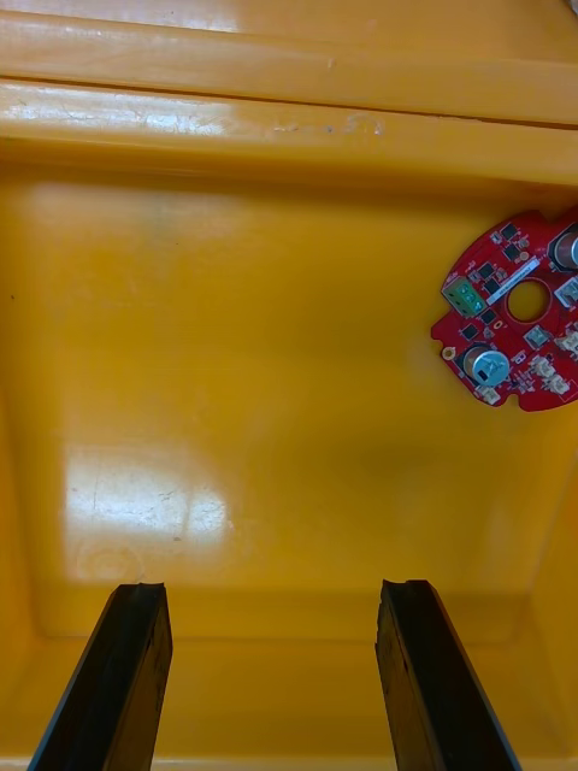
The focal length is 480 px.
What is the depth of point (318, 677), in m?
0.280
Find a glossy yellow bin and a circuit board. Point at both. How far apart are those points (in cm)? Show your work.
Glossy yellow bin: at (219, 293), depth: about 21.7 cm
Circuit board: at (481, 335), depth: about 22.0 cm
Gap in the image plane: about 12.3 cm
Depth gap = 22.0 - 21.7 = 0.3 cm
Total distance = sqrt(gap in the image plane^2 + depth gap^2) = sqrt(12.3^2 + 0.3^2) = 12.3 cm
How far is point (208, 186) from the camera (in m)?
0.201
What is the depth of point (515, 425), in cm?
24.7
